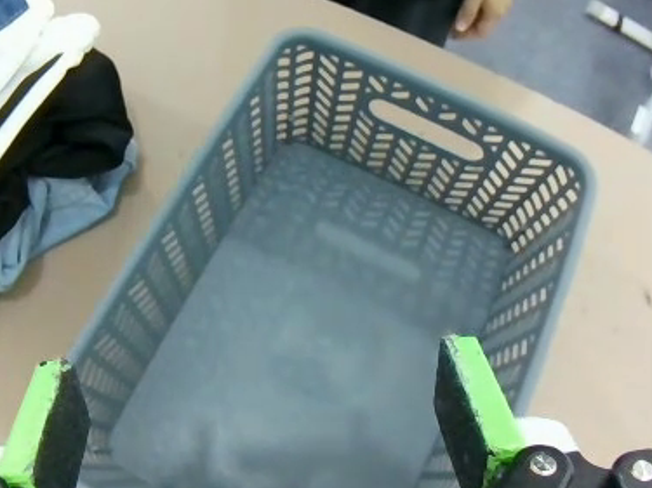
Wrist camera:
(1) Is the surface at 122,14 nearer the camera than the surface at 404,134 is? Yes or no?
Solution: No.
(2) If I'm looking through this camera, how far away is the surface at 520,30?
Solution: Approximately 172.6 centimetres.
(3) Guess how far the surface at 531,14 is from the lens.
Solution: Approximately 175.5 centimetres.
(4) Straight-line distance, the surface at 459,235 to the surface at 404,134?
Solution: Approximately 9.7 centimetres.
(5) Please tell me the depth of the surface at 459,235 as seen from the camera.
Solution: Approximately 47.9 centimetres.
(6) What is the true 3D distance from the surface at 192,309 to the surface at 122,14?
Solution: Approximately 28.8 centimetres.
